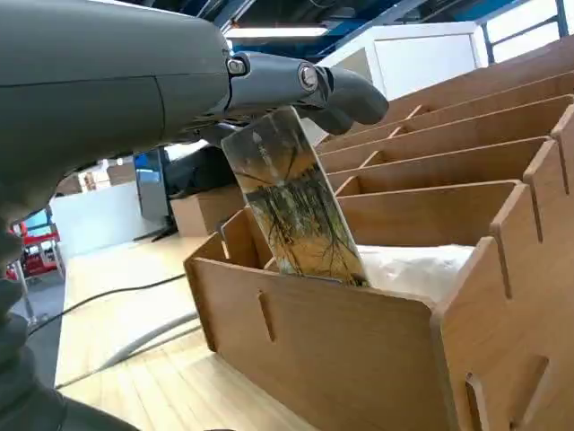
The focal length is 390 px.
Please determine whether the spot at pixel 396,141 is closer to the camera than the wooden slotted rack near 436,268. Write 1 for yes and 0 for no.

0

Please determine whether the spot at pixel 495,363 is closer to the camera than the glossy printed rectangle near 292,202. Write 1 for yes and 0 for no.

1

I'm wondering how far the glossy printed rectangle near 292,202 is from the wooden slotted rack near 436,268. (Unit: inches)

I'd say 2.0 in.

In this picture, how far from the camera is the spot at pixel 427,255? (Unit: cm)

Its depth is about 13.1 cm.

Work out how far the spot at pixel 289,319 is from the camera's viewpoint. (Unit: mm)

Roughly 154 mm.

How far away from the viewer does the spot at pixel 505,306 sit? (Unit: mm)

The depth is 102 mm.

